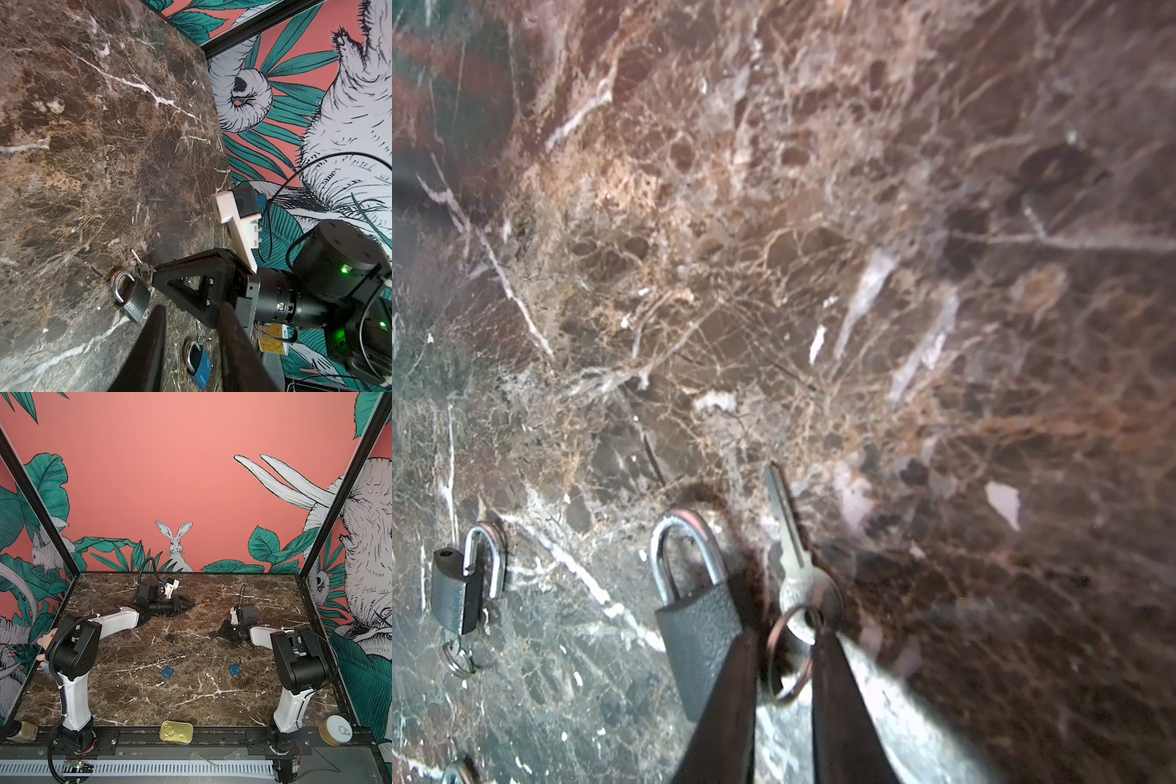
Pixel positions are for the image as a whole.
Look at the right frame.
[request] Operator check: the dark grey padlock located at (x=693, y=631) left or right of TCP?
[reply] left
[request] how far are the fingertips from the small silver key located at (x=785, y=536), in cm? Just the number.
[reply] 2.5
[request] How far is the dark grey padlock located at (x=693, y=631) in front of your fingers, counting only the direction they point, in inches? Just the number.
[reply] 0.6
